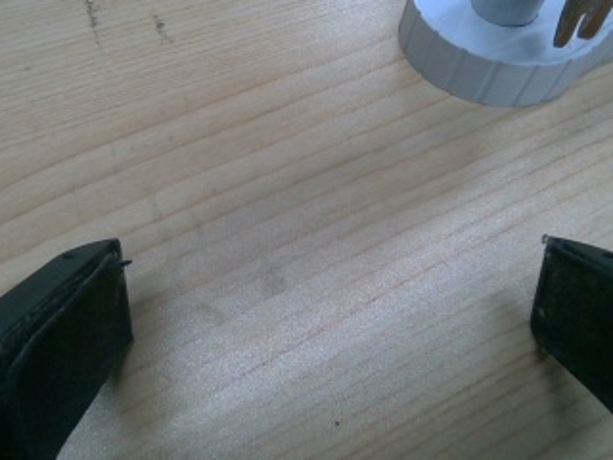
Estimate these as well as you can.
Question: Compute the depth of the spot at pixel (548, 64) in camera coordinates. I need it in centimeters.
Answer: I'd estimate 11.6 centimeters.

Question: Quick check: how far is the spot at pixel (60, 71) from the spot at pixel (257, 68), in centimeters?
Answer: Close to 6.3 centimeters.

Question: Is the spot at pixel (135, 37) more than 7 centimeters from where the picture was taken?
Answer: Yes.

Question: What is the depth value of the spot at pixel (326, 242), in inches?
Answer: 4.1 inches, roughly.

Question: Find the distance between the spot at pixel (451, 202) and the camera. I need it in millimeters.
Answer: 111 millimeters.

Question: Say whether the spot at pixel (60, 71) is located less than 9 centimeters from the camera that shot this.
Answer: No.

